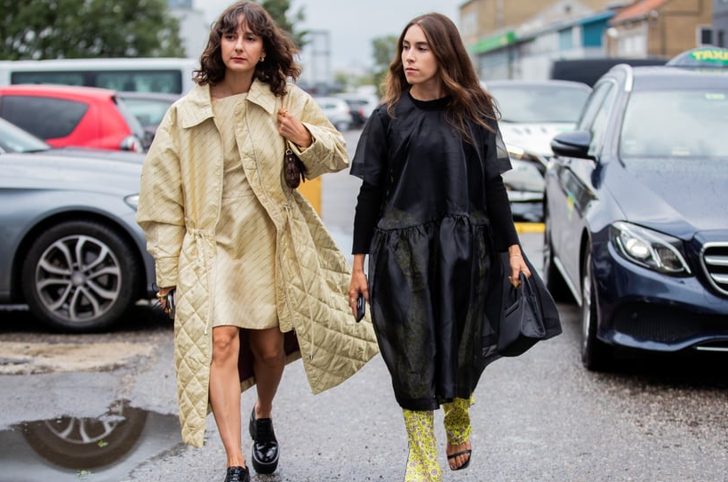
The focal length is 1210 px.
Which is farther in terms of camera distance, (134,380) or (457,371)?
(134,380)

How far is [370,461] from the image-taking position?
4964 mm

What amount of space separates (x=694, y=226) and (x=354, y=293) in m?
2.33

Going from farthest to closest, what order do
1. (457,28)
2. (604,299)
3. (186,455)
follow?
(604,299)
(186,455)
(457,28)

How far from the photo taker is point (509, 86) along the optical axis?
48.6 feet

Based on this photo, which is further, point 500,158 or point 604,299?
point 604,299

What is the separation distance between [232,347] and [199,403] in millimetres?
247

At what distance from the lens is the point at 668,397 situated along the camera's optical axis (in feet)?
19.7

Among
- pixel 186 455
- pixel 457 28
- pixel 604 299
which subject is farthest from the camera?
pixel 604 299

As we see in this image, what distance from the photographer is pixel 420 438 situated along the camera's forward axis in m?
4.29

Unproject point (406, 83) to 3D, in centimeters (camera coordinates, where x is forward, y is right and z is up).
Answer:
(438, 15, 57)

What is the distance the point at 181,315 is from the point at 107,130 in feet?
23.6

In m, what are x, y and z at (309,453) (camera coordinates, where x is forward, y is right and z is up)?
(5.11, -0.23, -0.90)

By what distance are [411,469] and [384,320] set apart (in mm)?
536

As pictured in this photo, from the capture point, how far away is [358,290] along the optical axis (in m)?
4.35

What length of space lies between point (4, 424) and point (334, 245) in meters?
1.96

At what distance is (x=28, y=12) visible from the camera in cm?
3721

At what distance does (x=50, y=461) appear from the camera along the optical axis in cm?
504

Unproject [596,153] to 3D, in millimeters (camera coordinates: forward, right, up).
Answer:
(7217, 1378, 520)

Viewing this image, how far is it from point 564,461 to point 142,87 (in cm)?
1386

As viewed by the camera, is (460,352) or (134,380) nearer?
(460,352)

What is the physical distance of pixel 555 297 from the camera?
8.75m

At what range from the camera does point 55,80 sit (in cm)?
1761
